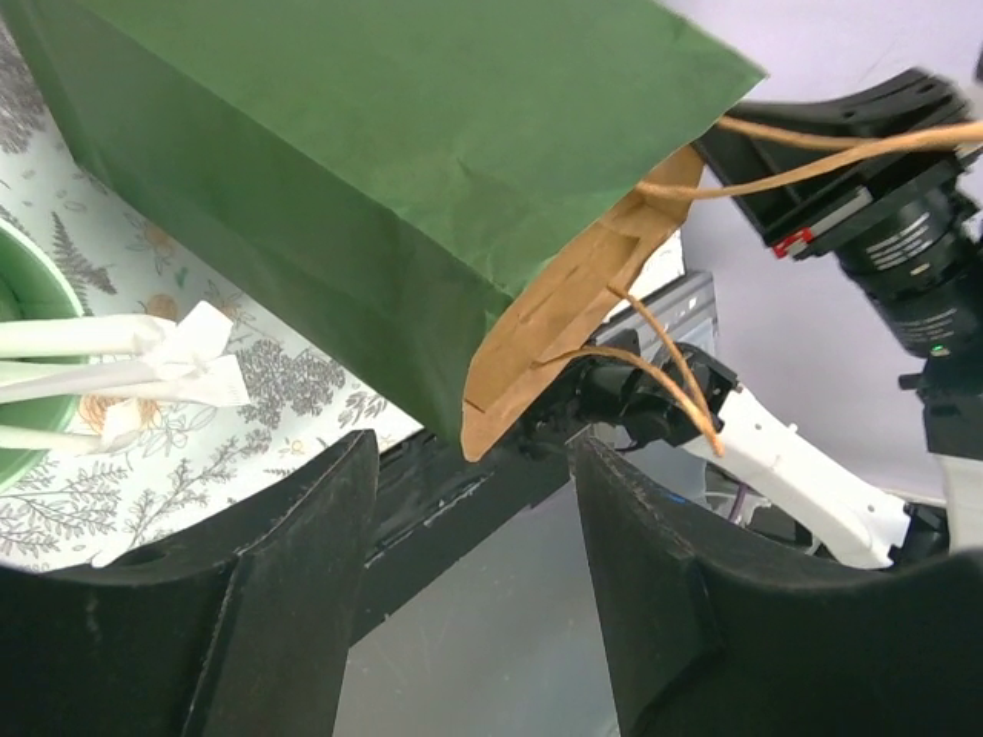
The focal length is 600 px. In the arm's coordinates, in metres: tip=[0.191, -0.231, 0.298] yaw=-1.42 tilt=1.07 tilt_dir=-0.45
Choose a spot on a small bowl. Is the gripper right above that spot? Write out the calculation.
Small bowl: at (36, 290)
Spot straight below the gripper: (132, 379)
Error right in the picture: about -0.066 m
Error up in the picture: about 0.041 m
Picture right, in the arm's axes = (cos(yaw), sin(yaw)) = (cos(-1.42), sin(-1.42)) = (0.150, -0.989)
Picture up, in the arm's axes = (-sin(yaw), cos(yaw)) = (0.989, 0.150)
Move = error right * picture right + error up * picture up = -0.066 * (0.150, -0.989) + 0.041 * (0.989, 0.150) = (0.031, 0.071) m
New position = tip + move = (0.191, -0.231) + (0.031, 0.071) = (0.222, -0.160) m
Distance to move = sqrt(0.031^2 + 0.071^2) = 0.077 m
Lined up (within 0.02 m)? 0.077 >= 0.02, so no
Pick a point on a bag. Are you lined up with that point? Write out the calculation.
Bag: at (397, 169)
Spot straight below the gripper: (132, 379)
Error right in the picture: about 0.008 m
Error up in the picture: about 0.077 m
Picture right, in the arm's axes = (cos(yaw), sin(yaw)) = (cos(-1.42), sin(-1.42)) = (0.150, -0.989)
Picture up, in the arm's axes = (-sin(yaw), cos(yaw)) = (0.989, 0.150)
Move = error right * picture right + error up * picture up = 0.008 * (0.150, -0.989) + 0.077 * (0.989, 0.150) = (0.077, 0.004) m
New position = tip + move = (0.191, -0.231) + (0.077, 0.004) = (0.268, -0.227) m
Distance to move = sqrt(0.077^2 + 0.004^2) = 0.077 m
Lined up (within 0.02 m)? 0.077 >= 0.02, so no
